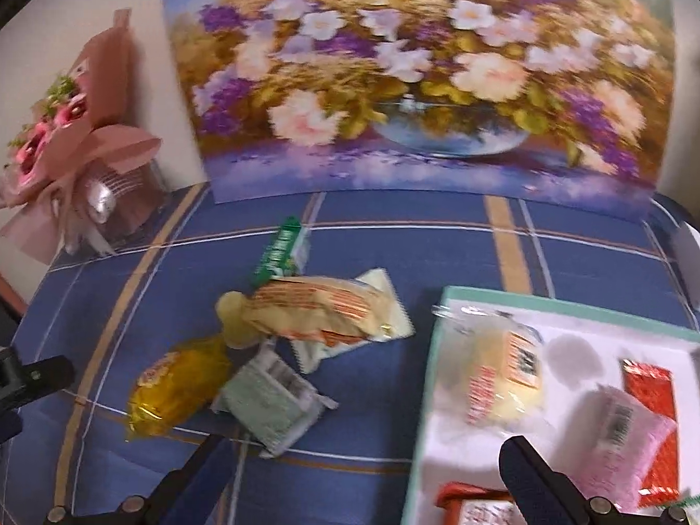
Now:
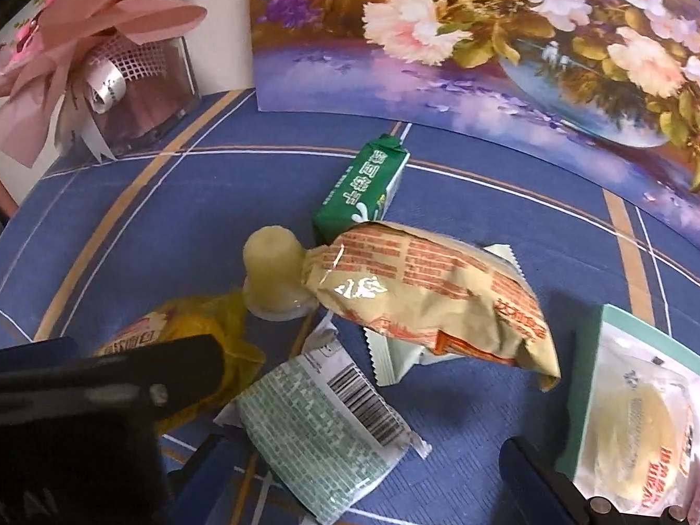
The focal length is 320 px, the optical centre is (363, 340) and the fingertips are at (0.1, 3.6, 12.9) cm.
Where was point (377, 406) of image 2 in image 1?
[293, 378]
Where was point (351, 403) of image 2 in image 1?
[279, 379]
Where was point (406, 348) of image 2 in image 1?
[311, 345]
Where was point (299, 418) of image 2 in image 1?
[253, 391]
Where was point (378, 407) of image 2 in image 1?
[294, 378]
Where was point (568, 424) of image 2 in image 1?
[425, 372]
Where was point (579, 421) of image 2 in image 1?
[429, 368]
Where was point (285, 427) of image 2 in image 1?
[246, 397]
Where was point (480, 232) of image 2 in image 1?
[369, 263]
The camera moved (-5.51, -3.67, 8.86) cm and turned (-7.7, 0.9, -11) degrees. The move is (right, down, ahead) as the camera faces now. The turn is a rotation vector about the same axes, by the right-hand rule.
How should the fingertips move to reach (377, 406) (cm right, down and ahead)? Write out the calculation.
Same point in image 1: (293, 378)
Lens distortion: small
Corrected for the turn = (293, 378) rotated by (7.7, -0.9, 11) degrees = (286, 321)
Parallax in x = 286 - 377 = -91 px
Pixels from centre = 286 - 363 = -77 px
Depth = (focal length * move right - pixels from centre * move ahead) / parallax = (320 * (-5.51) - (-77) * 8.86) / (-91) = (-1763.2 - (-682.22)) / (-91) = -1080.98 / (-91) = 11.9 cm
Right of the camera = (x - centre x) * depth / focal length = (377 - 363) * 11.9 / 320 = 0.5 cm
Down from the camera = (y - centre y) * depth / focal length = (406 - 340) * 11.9 / 320 = 2.5 cm
Offset = (right, down, depth) - fingertips = (0.5, 2.5, 11.9) - (0.1, 3.6, 12.9) = (0.4, -1.1, -1.0) cm
Would the fingertips close on that exact spot? maybe
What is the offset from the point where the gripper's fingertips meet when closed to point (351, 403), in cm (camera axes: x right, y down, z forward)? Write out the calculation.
Same point in image 1: (279, 379)
Lens distortion: small
Corrected for the turn = (279, 379) rotated by (7.7, -0.9, 11) degrees = (272, 319)
Parallax in y = 319 - 403 = -84 px
Pixels from centre = 319 - 340 = -21 px
Depth = (focal length * move down - pixels from centre * move ahead) / parallax = (320 * (-3.67) - (-21) * 8.86) / (-84) = (-1174.4 - (-186.06)) / (-84) = -988.34 / (-84) = 11.8 cm
Right of the camera = (x - centre x) * depth / focal length = (351 - 363) * 11.8 / 320 = -0.4 cm
Down from the camera = (y - centre y) * depth / focal length = (403 - 340) * 11.8 / 320 = 2.3 cm
Offset = (right, down, depth) - fingertips = (-0.4, 2.3, 11.8) - (0.1, 3.6, 12.9) = (-0.5, -1.3, -1.1) cm
Would the fingertips close on that exact spot? maybe
